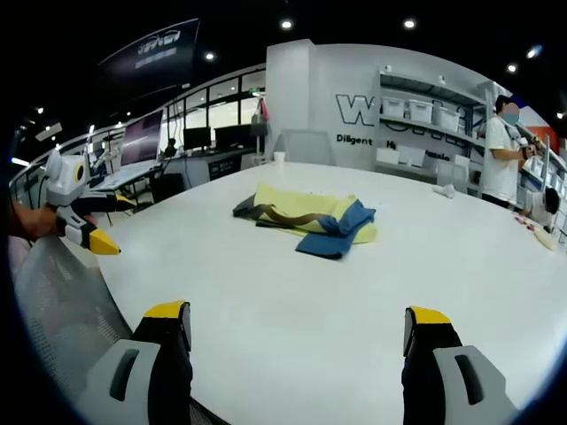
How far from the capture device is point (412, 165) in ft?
6.386

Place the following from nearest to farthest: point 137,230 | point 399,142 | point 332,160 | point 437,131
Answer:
1. point 137,230
2. point 332,160
3. point 437,131
4. point 399,142

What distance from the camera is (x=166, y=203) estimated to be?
21.54 inches

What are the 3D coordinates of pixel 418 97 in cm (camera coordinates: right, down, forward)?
(176.3, -175.6, 177.4)

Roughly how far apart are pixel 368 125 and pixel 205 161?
7.281 feet

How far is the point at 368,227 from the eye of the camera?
14.62 inches

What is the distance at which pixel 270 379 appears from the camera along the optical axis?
0.129 m

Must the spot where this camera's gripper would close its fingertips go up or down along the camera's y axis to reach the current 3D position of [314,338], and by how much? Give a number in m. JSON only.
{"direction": "down", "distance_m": 0.071}

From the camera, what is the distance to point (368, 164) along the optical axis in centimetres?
248.4

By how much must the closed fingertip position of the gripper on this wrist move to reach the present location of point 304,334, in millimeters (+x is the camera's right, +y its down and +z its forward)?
(0, 68, 52)

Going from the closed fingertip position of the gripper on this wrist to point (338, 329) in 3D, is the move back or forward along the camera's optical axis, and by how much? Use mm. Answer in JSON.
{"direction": "forward", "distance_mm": 55}

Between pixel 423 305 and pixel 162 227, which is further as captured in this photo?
pixel 162 227

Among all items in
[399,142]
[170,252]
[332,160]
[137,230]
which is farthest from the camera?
[399,142]

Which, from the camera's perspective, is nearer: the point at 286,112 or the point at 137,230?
the point at 137,230

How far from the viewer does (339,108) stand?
7.602 ft

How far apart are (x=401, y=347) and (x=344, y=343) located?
6.9cm

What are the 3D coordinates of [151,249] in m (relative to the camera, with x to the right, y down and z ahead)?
(-0.299, 0.058, 0.306)

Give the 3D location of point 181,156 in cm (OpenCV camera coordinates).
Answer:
(-157.6, -91.5, 216.1)

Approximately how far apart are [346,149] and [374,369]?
9.105 feet

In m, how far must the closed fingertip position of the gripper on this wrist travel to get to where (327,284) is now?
0.133

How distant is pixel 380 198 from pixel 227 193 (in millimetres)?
531

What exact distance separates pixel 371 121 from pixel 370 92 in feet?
1.523

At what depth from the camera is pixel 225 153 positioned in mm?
2176

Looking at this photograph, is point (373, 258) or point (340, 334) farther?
point (373, 258)

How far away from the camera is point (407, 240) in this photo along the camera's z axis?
1.152 feet

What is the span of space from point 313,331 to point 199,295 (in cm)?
15.7

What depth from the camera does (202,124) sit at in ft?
12.437
